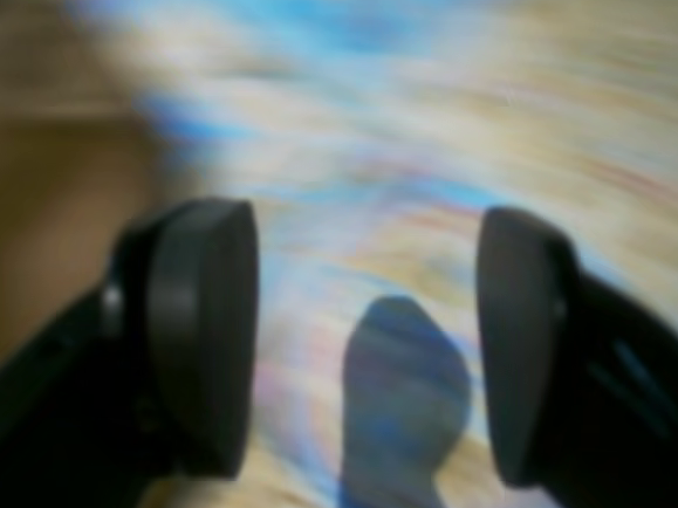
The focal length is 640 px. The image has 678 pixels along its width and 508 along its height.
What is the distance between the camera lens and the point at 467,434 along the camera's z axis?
147 millimetres

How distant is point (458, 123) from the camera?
0.557 feet

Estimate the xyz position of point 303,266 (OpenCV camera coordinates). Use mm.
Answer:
(-9, 3, 167)

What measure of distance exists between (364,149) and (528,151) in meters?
0.04

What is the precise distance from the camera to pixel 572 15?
17.2 centimetres

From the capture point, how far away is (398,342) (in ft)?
0.51

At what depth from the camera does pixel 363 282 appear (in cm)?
16.3

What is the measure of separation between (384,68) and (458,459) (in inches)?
4.14

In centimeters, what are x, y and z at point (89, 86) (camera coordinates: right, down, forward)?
(-7.2, -4.8, 19.1)

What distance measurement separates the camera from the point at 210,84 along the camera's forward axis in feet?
0.63

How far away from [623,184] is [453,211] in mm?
41

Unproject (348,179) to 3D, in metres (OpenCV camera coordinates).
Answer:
(0.003, -0.019, 0.172)

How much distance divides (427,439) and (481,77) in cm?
9.5

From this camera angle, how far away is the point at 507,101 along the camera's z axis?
169 millimetres

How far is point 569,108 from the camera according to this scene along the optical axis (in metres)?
0.16

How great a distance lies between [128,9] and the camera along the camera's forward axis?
206 millimetres

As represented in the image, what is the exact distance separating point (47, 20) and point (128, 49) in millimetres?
31

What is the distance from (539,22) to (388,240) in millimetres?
71
